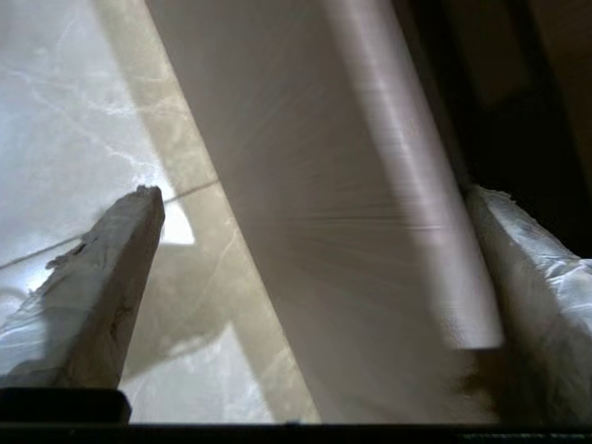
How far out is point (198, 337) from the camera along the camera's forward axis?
512 mm

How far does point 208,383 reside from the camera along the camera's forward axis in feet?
1.690

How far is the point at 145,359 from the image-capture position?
1.624ft

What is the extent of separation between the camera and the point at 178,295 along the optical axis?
506mm

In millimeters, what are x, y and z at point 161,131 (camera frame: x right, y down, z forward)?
(-169, -113, 501)

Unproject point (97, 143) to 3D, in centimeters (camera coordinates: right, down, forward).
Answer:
(-24.1, -9.5, 48.2)

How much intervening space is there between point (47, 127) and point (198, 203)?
19.6 centimetres

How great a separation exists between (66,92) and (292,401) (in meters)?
0.486

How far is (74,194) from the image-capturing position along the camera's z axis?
47.5cm

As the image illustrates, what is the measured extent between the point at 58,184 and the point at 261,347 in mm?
324

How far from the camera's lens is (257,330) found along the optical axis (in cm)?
53.3

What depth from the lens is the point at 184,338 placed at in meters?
0.507

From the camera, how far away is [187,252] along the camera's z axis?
1.670 ft

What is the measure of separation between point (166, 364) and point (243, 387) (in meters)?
0.106

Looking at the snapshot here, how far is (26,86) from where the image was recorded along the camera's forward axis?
1.513 feet

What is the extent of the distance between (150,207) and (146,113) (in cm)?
42.9

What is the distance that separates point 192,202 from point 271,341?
0.696 ft

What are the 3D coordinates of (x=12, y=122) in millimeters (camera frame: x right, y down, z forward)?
(-330, -116, 457)
